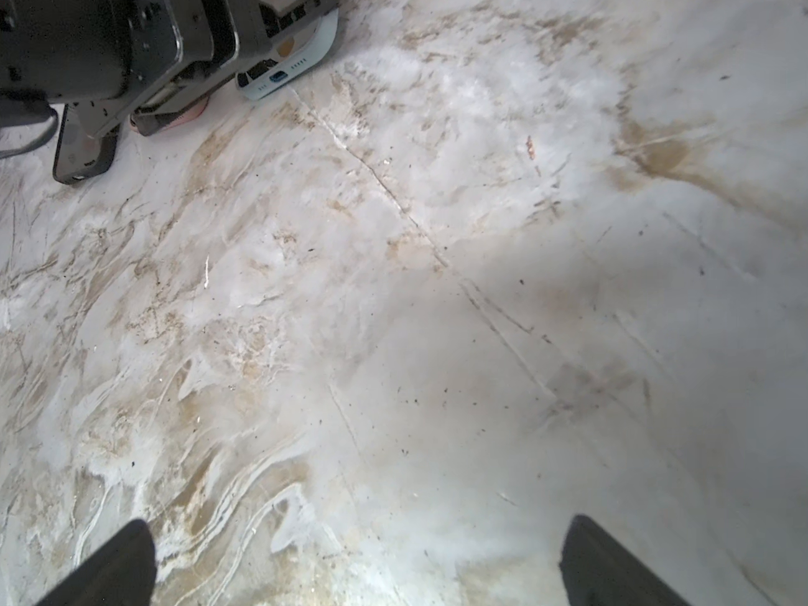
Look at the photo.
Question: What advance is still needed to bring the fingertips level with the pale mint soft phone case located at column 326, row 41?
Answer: 18.9 centimeters

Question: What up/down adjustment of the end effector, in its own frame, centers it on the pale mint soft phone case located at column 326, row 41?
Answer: up: 10.2 centimeters

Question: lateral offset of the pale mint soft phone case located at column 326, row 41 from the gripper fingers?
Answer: left: 1.5 centimeters

